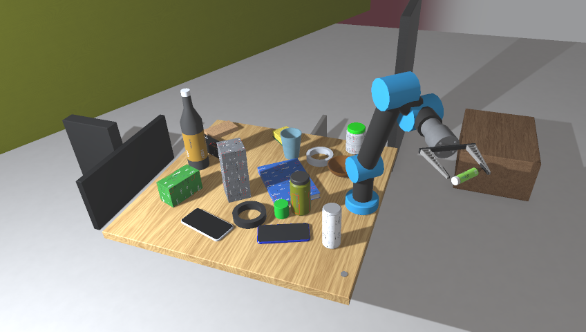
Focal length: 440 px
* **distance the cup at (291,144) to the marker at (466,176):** 0.8m
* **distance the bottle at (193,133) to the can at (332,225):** 0.6m
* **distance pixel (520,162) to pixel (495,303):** 0.9m
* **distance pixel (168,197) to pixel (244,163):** 0.3m
